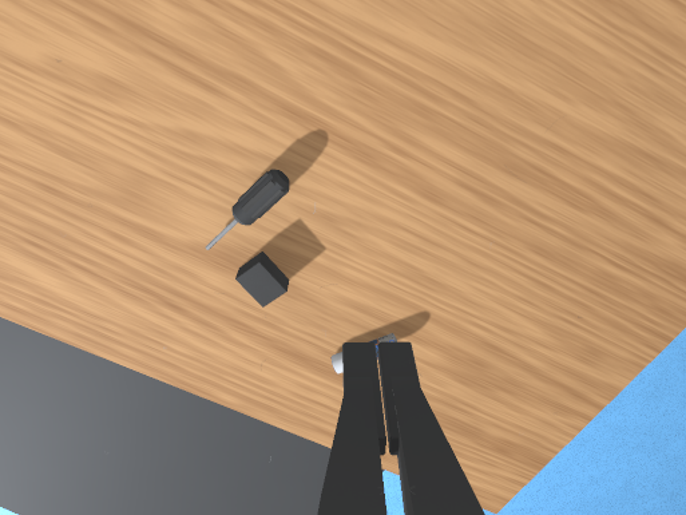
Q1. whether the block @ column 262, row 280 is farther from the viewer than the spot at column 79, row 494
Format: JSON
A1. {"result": false}

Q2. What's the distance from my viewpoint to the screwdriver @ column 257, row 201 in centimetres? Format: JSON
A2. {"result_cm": 32}

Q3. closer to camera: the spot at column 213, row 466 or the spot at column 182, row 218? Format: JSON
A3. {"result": "spot at column 182, row 218"}

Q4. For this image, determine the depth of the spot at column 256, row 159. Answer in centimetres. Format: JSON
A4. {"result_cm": 32}

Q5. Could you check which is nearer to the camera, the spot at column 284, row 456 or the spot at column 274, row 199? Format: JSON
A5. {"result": "spot at column 274, row 199"}

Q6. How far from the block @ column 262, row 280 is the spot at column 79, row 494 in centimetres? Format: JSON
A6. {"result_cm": 30}

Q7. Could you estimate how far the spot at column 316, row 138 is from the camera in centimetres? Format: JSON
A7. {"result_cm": 32}

